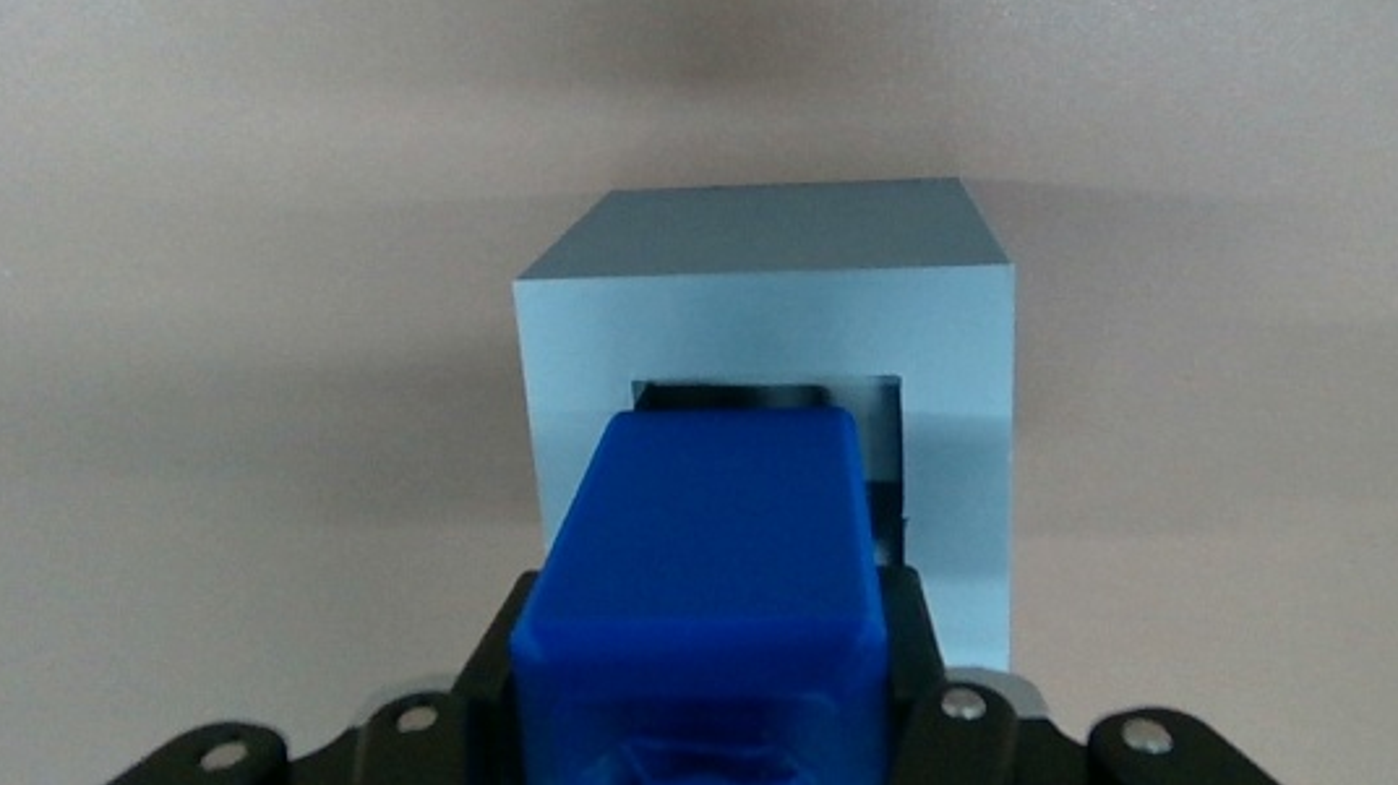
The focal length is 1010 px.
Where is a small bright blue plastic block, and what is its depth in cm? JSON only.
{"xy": [700, 642], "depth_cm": 12.0}
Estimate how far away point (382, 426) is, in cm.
27.5
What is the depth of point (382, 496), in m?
0.28
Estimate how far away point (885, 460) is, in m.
0.19
